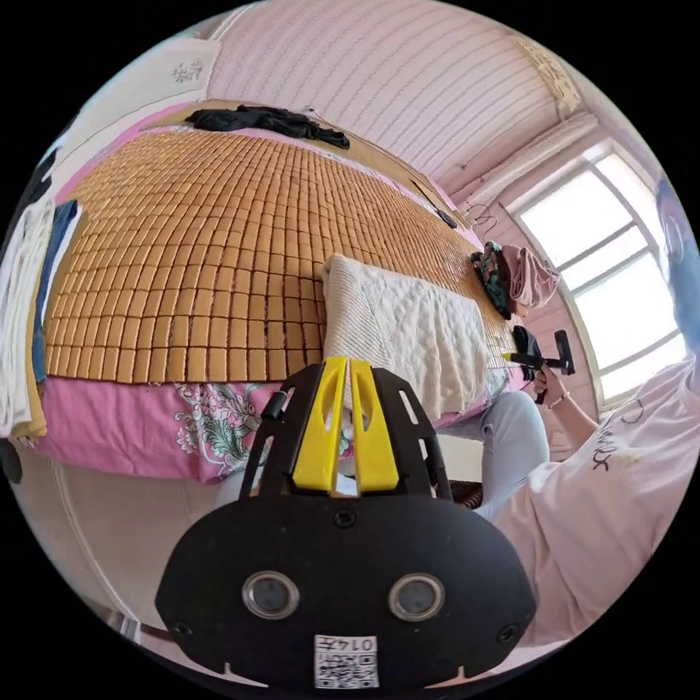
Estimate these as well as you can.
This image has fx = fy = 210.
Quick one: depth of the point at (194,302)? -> 22.1 centimeters
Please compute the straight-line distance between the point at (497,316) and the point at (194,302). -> 110.9 centimeters
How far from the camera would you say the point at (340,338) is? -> 28.1 centimeters
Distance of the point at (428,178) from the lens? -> 147.4 centimeters
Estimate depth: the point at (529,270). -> 68.6 centimeters
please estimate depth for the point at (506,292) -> 78.3 centimeters
